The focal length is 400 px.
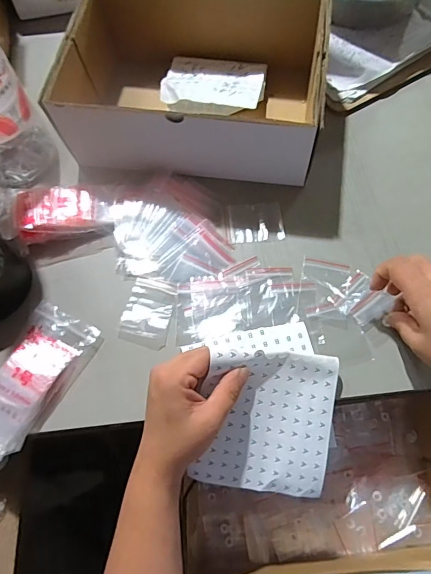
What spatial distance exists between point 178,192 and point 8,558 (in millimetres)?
424

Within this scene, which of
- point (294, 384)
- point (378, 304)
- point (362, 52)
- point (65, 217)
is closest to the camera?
point (294, 384)

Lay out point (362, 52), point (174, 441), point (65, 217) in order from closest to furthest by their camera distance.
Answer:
point (174, 441)
point (65, 217)
point (362, 52)

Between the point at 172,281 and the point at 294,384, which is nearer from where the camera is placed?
the point at 294,384

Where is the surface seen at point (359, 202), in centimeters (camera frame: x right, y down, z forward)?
(16.8, -9.9, 46.0)

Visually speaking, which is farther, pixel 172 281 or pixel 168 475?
pixel 172 281

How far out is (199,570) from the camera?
0.46 metres

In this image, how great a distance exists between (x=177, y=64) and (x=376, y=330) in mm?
424

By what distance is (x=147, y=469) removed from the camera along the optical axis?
324 mm

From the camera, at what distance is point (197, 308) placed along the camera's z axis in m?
0.42

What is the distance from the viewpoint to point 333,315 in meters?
0.41

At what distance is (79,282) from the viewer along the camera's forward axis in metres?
0.45

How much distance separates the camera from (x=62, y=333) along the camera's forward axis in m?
0.41

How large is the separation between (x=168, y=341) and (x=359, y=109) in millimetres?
391

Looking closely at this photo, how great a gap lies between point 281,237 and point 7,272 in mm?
294

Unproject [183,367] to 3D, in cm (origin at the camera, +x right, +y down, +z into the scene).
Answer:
(-2.6, 6.6, 33.0)

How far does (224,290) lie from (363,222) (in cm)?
17.8

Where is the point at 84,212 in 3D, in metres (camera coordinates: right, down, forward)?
(-0.149, -0.086, 0.458)

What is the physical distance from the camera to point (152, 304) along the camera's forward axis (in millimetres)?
427

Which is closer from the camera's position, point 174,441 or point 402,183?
point 174,441

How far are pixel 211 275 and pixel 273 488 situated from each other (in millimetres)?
216

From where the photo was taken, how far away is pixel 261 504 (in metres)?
0.45

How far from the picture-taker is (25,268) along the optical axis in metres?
0.45
